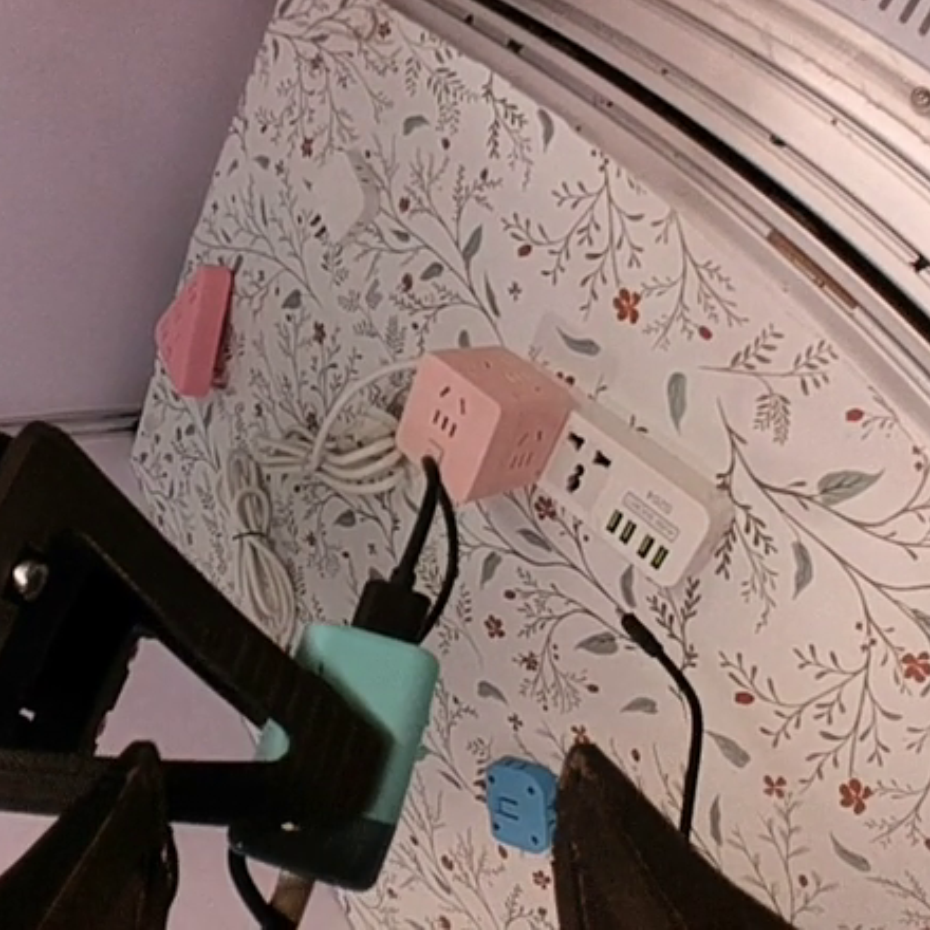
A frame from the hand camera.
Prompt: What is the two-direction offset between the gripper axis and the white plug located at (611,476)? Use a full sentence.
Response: Move the gripper 0.127 m to the right and 0.090 m down.

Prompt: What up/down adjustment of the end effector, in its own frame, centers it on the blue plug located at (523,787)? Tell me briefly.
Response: Move the gripper 0.317 m down.

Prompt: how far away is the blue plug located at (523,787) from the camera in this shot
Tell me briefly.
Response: About 0.425 m.

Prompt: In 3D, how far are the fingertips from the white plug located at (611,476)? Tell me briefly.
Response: roughly 0.289 m

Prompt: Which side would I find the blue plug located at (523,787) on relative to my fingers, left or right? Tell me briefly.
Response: The answer is right.

